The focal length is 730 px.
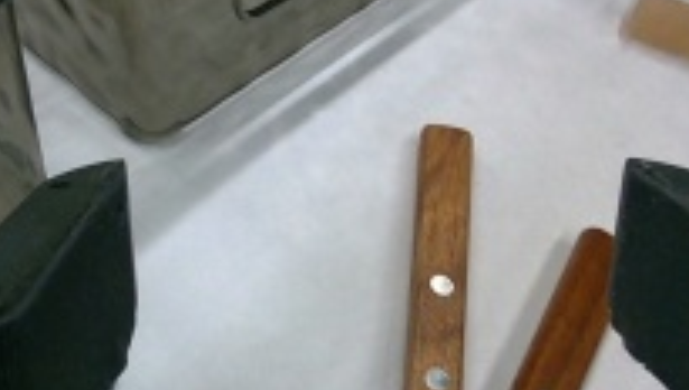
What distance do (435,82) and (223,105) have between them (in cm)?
7.6

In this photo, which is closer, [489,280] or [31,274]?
[31,274]

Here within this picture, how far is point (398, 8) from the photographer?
0.28 meters

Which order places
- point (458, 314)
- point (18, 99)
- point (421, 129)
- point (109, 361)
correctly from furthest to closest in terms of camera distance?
point (421, 129), point (458, 314), point (18, 99), point (109, 361)

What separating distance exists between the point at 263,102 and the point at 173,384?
9.9cm

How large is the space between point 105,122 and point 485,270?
12.2 cm

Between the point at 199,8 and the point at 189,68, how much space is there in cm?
2.1

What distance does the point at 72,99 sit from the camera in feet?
0.73

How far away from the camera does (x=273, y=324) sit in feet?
0.62

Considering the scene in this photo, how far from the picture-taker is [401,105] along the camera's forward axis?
247 millimetres

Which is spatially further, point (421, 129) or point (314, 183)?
point (421, 129)

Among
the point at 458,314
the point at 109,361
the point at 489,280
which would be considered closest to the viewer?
the point at 109,361

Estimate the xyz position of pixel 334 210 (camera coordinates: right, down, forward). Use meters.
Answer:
(-0.003, 0.004, 0.215)

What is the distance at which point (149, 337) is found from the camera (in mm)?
181

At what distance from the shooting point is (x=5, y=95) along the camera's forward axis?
15.4cm

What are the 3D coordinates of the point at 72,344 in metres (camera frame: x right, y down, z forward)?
(-0.029, 0.016, 0.078)

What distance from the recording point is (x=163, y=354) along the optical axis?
17.9 centimetres

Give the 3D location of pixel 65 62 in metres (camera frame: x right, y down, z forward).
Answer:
(-0.086, -0.041, 0.219)

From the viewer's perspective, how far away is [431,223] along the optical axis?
204 millimetres

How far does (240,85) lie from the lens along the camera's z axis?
23.3cm

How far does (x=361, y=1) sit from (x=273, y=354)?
140 mm

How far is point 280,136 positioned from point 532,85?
0.10 m

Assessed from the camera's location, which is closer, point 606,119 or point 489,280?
point 489,280
